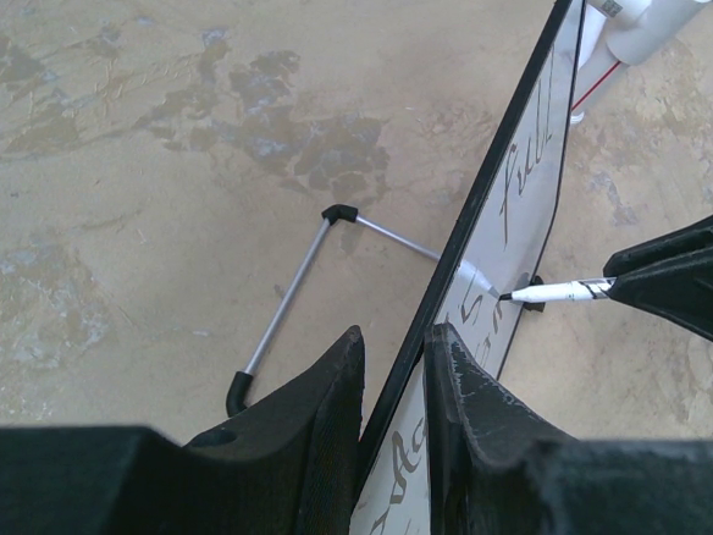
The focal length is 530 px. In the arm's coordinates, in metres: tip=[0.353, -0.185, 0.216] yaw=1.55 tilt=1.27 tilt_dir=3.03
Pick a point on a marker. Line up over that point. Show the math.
Marker: pixel (559, 292)
Where the gripper would land: (402, 332)
Offset right in the picture: about 0.096 m
Offset up in the picture: about 0.045 m
Picture right, in the arm's axes = (cos(yaw), sin(yaw)) = (cos(1.55), sin(1.55)) = (0.021, 1.000)
Picture up, in the arm's axes = (-sin(yaw), cos(yaw)) = (-1.000, 0.021)
Move = offset right * picture right + offset up * picture up = 0.096 * (0.021, 1.000) + 0.045 * (-1.000, 0.021) = (-0.043, 0.097) m
New position = tip + move = (0.353, -0.185) + (-0.043, 0.097) = (0.310, -0.088) m
Distance to move = sqrt((-0.043)^2 + 0.097^2) = 0.106 m
Lined up already (within 0.02 m)? 0.106 >= 0.02, so no
